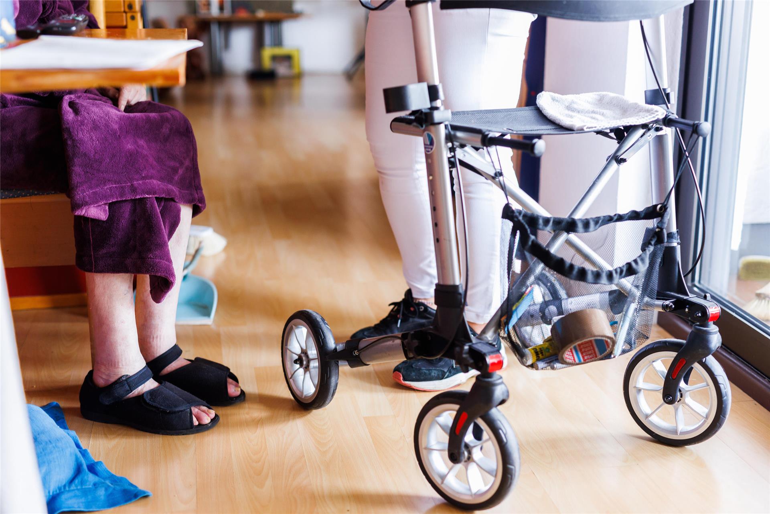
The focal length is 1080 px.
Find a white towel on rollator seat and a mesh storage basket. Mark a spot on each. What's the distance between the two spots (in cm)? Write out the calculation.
White towel on rollator seat: at (596, 111), depth ≈ 198.5 cm
Mesh storage basket: at (578, 280), depth ≈ 183.4 cm
Gap in the image plane ≈ 31.3 cm
Depth gap = 198.5 − 183.4 = 15.1 cm
Straight-line distance = √(gap in the image plane² + depth gap²) = √(31.3² + 15.1²) = 34.8 cm
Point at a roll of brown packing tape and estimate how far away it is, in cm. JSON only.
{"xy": [583, 336], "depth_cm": 187.4}
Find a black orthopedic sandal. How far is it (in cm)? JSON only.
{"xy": [143, 406], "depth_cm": 218.3}
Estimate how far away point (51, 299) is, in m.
2.879
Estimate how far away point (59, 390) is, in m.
2.375
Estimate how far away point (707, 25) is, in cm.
245.4
